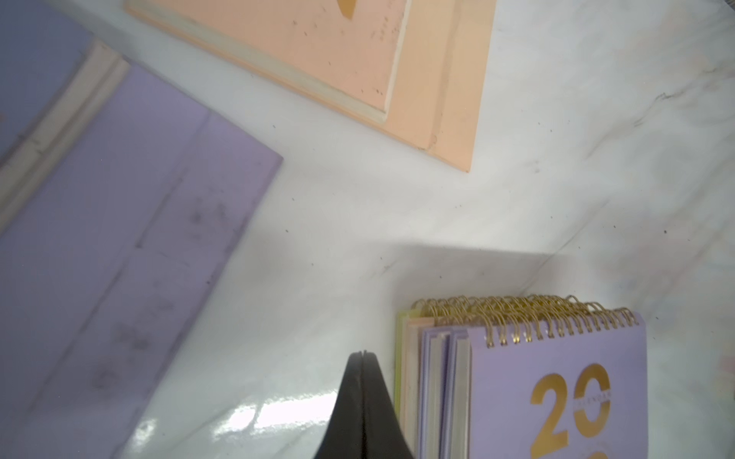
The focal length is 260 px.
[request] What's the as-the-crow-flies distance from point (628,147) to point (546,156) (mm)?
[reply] 135
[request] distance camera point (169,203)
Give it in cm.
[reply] 11.9
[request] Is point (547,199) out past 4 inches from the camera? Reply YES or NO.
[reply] YES
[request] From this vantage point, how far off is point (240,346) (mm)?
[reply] 129
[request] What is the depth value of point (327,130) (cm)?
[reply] 15.3
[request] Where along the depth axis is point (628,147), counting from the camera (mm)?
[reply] 275
